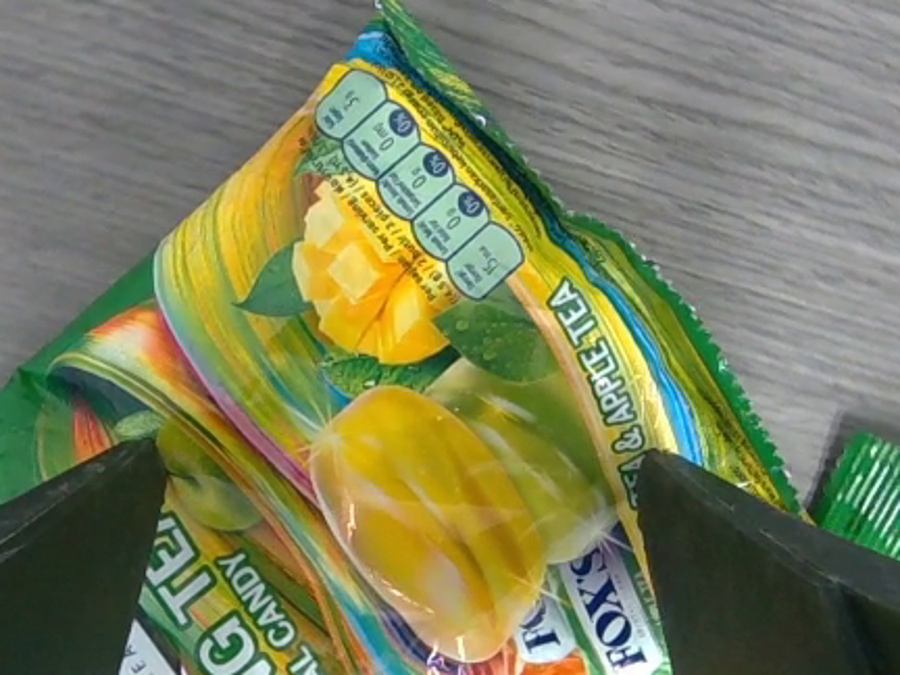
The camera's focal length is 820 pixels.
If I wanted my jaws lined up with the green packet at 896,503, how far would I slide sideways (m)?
0.095 to the right

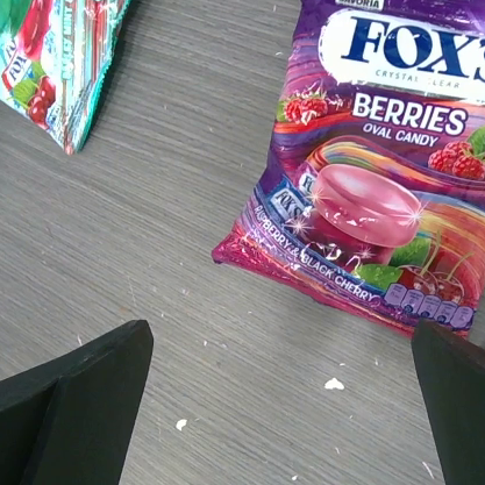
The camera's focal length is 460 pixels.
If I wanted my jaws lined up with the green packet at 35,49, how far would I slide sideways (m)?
0.156 to the left

